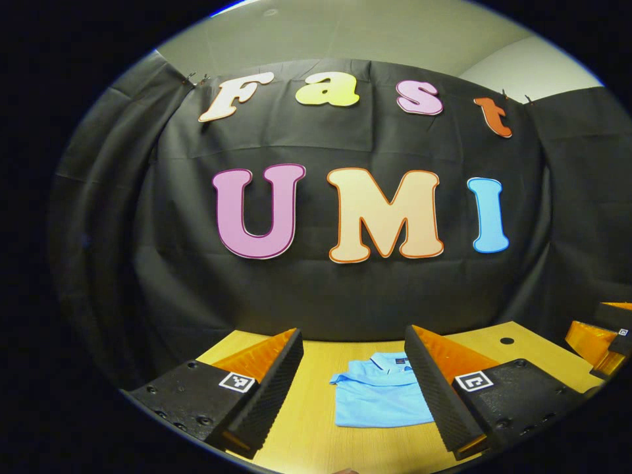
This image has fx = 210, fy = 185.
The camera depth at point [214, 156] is six hundred thirty millimetres.
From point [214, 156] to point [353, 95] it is five hundred fifty-five millimetres.
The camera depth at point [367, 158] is five hundred seventy-two millimetres.
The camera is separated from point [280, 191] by five hundred seventy millimetres.
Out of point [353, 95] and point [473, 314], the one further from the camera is point [353, 95].
